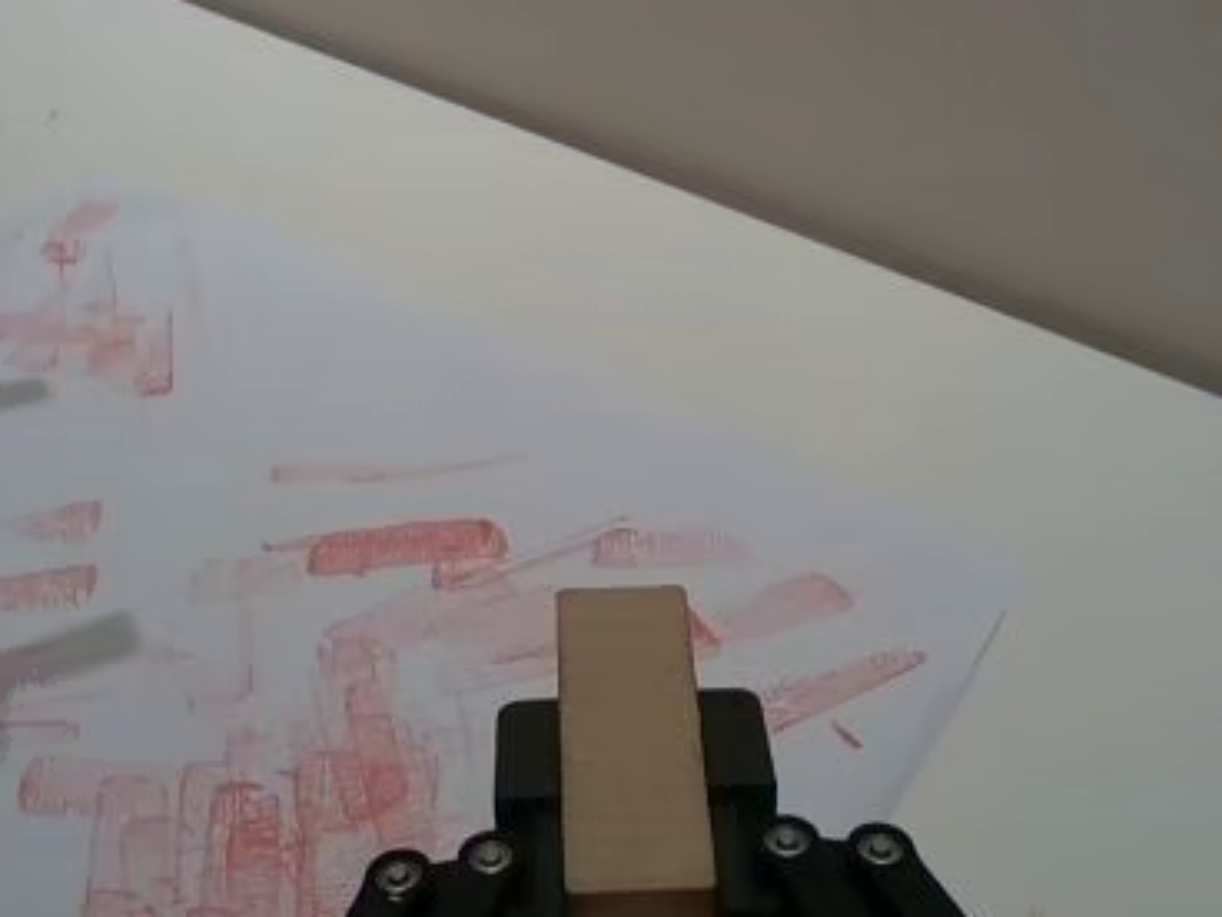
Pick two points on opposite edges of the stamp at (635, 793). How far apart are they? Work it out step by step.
True size ≈ 1.7 cm
Edge pixels: (558, 796), (704, 791)
Size in pixels = √((704 - 558)² + (796 - 791)²) = 146 px
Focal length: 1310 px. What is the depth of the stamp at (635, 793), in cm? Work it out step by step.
Depth = focal length · true size / size in pixels = 1310 · 1.7 / 146 = 15.3 cm
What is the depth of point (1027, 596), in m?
0.28
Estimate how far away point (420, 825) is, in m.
0.23
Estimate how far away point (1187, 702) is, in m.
0.26
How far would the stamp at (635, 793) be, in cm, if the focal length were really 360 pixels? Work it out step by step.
Depth = focal length · true size / size in pixels = 360 · 1.7 / 146 = 4.2 cm
